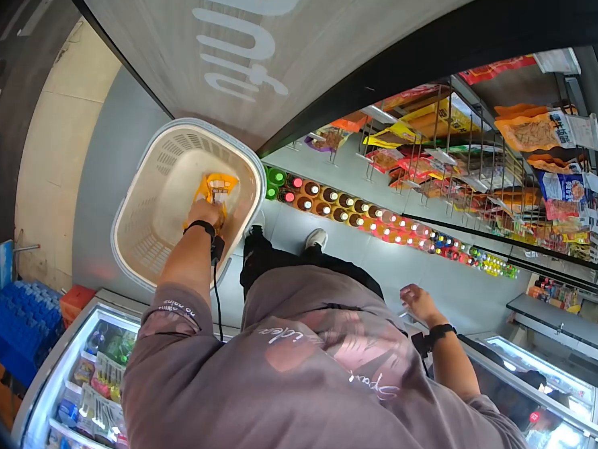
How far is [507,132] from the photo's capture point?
0.44 meters

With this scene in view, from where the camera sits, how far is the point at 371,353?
283 mm

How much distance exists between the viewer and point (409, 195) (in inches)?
56.06

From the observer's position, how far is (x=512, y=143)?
46.1 centimetres

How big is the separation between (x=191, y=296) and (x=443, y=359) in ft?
1.63

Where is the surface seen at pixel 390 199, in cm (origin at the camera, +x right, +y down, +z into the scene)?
(54.8, -14.8, 140.2)

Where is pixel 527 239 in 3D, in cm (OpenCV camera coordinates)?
(172.8, 12.4, 126.6)

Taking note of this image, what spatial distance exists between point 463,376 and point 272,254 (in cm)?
70.7

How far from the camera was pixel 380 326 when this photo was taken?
1.128 ft

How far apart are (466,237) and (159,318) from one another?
2.23m

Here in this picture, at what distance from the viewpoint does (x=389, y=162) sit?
4.089 feet

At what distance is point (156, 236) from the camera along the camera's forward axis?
74.7cm

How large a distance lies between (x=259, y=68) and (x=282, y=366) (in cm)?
29.6

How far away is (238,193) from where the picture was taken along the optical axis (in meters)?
0.77

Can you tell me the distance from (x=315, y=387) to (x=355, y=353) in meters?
0.10

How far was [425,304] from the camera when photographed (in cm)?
52.9

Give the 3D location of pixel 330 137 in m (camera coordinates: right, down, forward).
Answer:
(0.142, -0.398, 1.079)
